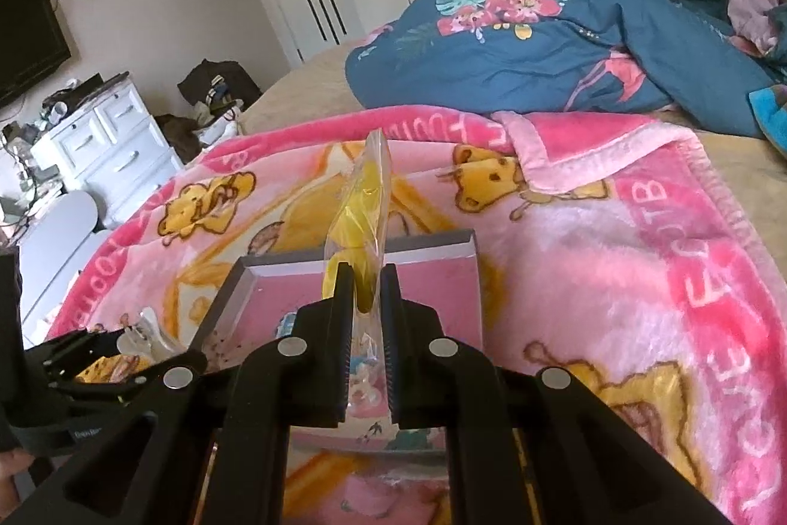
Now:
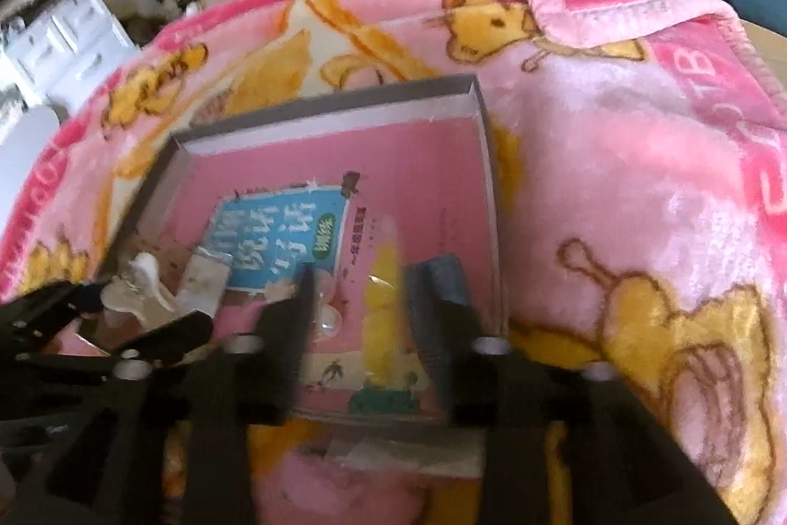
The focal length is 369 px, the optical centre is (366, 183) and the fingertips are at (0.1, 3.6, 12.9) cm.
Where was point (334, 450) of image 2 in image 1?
[377, 473]
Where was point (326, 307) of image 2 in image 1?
[370, 388]
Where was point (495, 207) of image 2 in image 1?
[482, 324]
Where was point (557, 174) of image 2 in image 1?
[527, 297]
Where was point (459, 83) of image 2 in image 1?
[462, 235]
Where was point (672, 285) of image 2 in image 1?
[604, 366]
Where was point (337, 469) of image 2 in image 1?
[378, 485]
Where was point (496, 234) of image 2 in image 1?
[482, 341]
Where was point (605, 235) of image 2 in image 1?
[558, 336]
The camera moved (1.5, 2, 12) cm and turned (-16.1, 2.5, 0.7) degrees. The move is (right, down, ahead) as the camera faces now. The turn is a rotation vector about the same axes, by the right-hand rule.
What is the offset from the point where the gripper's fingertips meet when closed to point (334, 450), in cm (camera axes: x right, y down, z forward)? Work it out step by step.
In image 1: (377, 473)
Lens distortion: too large to triangulate
Estimated depth ≈ 13.4 cm
Right of the camera ≈ -1.4 cm
Down from the camera ≈ 12.0 cm
Offset = (right, down, depth) - fingertips = (-1.4, 12.0, 13.4) - (0.1, 3.6, 12.9) = (-1.5, 8.4, 0.5) cm
Between the fingers? no
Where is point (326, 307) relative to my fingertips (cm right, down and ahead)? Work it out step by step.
In image 1: (370, 388)
Lens distortion: too large to triangulate
Estimated depth ≈ 20.7 cm
Right of the camera ≈ -2.3 cm
Down from the camera ≈ 7.3 cm
Offset = (right, down, depth) - fingertips = (-2.3, 7.3, 20.7) - (0.1, 3.6, 12.9) = (-2.4, 3.7, 7.8) cm
Between the fingers? no
